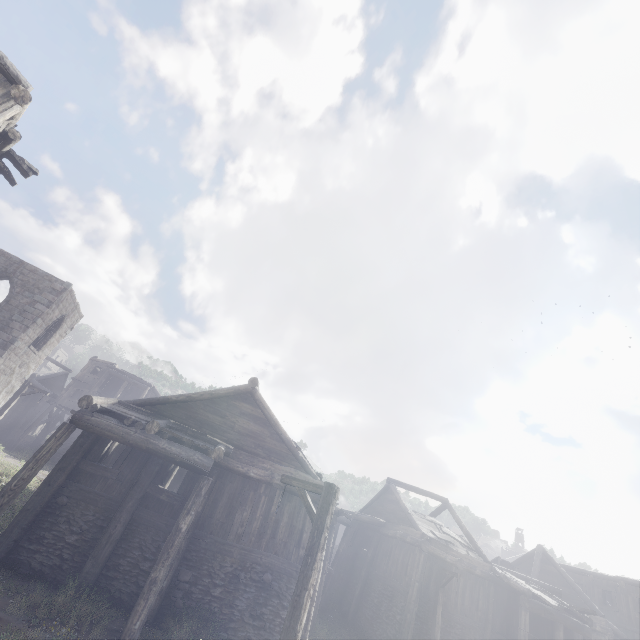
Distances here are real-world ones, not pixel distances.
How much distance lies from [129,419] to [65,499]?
3.47m

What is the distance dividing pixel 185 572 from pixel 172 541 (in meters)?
2.49

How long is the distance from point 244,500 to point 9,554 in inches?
271

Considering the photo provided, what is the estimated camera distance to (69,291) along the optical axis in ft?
74.5

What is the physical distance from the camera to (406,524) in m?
20.6

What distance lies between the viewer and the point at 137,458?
11711mm

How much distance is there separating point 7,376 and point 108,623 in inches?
813

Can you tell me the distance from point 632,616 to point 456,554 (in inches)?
650

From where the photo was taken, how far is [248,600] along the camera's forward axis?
35.2ft

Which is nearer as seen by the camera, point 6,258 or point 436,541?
point 436,541

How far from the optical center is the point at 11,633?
6762 mm

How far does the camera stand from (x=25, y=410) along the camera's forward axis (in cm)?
3291

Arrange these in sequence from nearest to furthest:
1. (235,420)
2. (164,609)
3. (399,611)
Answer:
(164,609) → (235,420) → (399,611)

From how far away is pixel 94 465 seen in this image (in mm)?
11148

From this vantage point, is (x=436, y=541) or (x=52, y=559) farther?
(x=436, y=541)

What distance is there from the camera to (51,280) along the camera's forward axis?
22000mm

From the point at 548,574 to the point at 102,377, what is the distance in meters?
44.5

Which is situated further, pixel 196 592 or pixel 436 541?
pixel 436 541

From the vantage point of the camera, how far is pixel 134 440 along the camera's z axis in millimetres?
10055

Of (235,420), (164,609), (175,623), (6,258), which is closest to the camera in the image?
(175,623)

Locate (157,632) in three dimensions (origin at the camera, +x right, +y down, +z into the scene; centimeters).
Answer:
(-458, 881, 902)

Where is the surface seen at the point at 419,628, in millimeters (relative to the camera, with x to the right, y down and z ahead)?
(5160, 15997, 16594)

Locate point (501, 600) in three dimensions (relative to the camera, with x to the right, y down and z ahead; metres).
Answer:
(10.62, 16.41, 18.72)
